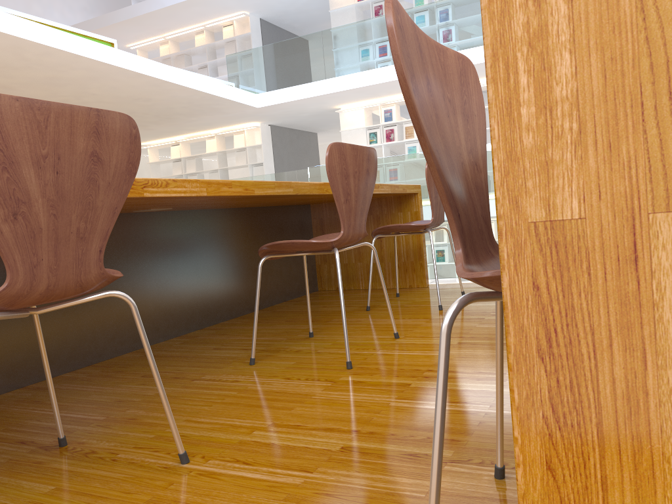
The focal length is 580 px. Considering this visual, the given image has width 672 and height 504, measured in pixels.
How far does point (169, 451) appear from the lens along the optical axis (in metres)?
1.24

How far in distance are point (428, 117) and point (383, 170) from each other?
2.96 meters

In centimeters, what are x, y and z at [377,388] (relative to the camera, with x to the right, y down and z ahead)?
(11, 36, 155)

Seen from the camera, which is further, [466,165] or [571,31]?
[466,165]

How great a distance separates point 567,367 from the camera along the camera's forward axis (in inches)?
10.5

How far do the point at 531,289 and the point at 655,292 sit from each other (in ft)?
0.17

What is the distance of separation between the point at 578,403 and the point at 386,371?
4.81ft

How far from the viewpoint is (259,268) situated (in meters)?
1.94

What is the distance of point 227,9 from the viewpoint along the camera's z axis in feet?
34.3

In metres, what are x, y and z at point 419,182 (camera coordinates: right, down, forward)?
(0.50, -0.42, 3.51)

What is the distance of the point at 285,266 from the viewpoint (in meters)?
3.41

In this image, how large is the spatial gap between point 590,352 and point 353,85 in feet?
28.8

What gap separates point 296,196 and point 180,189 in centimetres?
75

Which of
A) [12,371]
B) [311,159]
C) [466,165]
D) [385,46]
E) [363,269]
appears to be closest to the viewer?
[466,165]

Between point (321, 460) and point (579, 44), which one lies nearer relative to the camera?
point (579, 44)

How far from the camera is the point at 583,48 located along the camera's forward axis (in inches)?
9.9

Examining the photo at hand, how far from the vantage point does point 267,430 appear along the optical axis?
51.7 inches

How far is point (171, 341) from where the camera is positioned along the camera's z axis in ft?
8.13

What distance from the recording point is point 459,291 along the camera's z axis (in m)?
3.15

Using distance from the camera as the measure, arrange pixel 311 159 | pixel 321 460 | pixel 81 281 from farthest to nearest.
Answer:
pixel 311 159 > pixel 321 460 > pixel 81 281

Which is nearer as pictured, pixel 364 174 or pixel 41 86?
pixel 364 174

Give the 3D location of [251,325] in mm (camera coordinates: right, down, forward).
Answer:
(-391, 340, 2701)

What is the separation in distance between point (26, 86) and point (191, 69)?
430 centimetres
